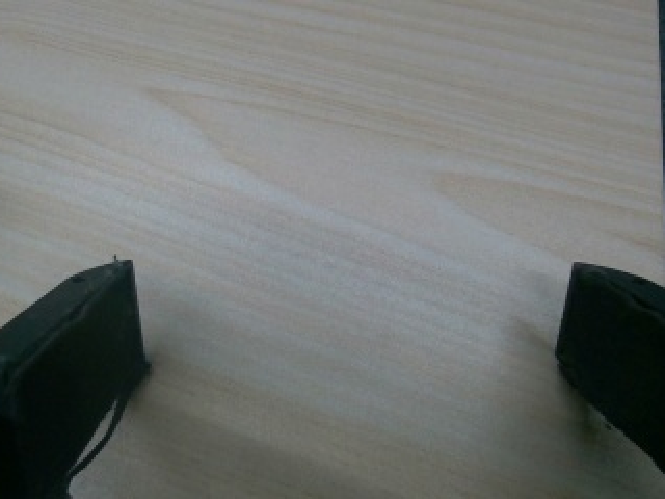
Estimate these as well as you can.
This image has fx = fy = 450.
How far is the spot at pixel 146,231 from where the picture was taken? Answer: approx. 11.0 cm
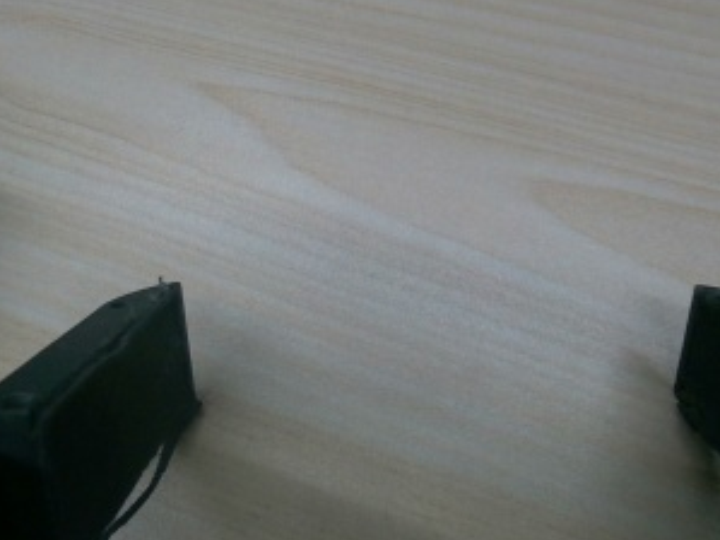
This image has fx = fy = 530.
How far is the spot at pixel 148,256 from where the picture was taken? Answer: approx. 11.4 cm
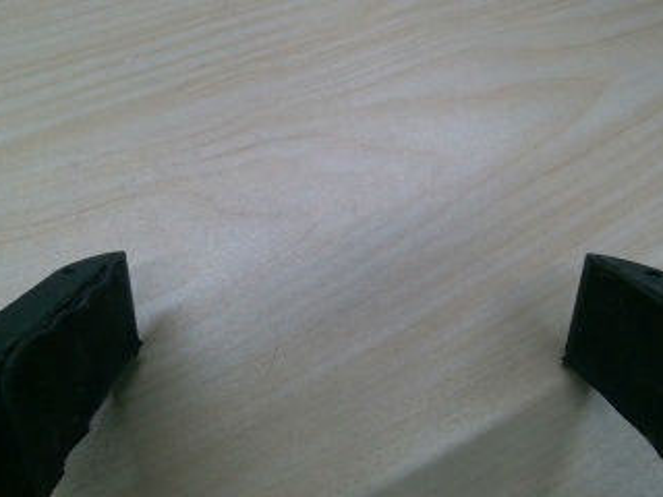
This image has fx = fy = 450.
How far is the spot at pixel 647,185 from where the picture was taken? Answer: approx. 12.5 cm
